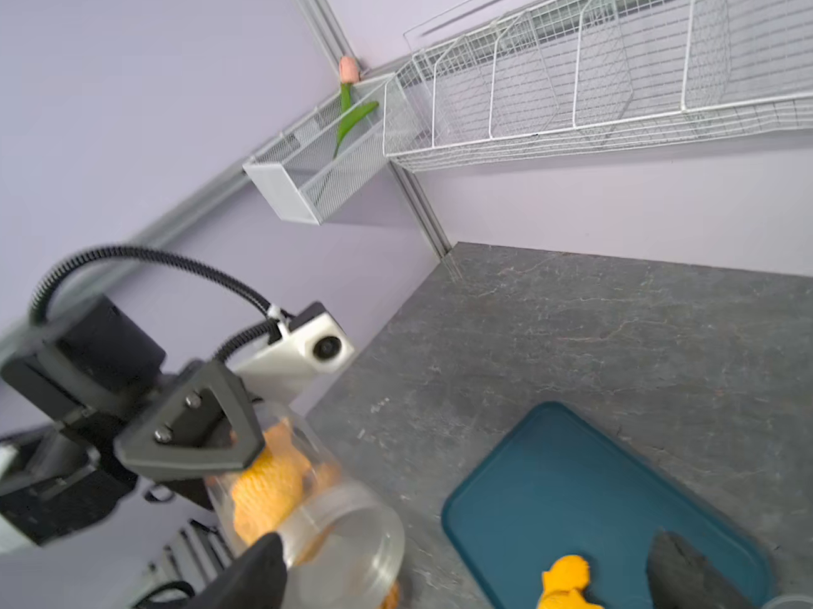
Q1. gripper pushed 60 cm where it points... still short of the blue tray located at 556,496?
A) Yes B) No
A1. B

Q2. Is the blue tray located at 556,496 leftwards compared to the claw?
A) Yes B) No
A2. B

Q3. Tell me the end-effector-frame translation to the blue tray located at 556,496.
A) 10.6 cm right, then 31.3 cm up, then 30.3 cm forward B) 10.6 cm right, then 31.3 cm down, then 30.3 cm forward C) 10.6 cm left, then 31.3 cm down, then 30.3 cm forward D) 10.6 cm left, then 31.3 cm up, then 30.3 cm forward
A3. B

